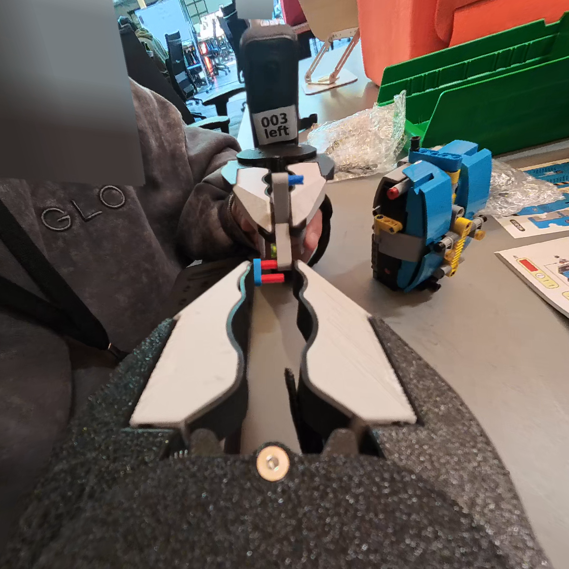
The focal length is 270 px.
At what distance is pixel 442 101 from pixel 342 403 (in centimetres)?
40.4

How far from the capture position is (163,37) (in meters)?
3.897

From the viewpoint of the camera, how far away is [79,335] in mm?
221

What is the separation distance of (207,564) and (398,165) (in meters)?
0.250

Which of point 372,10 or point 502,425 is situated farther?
point 372,10

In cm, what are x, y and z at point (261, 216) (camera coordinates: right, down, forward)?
(-1.4, -3.9, 15.8)

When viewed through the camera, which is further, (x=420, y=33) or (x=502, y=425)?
(x=420, y=33)

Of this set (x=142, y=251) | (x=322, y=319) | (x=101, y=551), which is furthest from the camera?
(x=142, y=251)

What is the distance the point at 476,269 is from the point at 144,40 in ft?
12.732

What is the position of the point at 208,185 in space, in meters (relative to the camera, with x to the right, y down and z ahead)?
(-0.099, -0.127, 0.349)

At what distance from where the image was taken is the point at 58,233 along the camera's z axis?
0.787 ft

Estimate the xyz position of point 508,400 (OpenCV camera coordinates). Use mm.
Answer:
(150, 79, 185)

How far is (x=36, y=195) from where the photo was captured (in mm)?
235

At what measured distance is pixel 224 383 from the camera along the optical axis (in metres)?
0.070

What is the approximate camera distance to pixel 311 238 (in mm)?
200

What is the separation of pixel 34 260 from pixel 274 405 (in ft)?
0.703

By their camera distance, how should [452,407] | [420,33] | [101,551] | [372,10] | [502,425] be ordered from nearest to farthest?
1. [101,551]
2. [452,407]
3. [502,425]
4. [420,33]
5. [372,10]

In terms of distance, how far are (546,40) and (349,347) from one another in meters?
0.692

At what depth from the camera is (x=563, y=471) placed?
15.5 cm

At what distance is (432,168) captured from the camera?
18.8 centimetres

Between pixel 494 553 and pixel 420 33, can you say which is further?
pixel 420 33

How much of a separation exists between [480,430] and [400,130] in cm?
44.9

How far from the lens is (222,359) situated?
0.077 meters
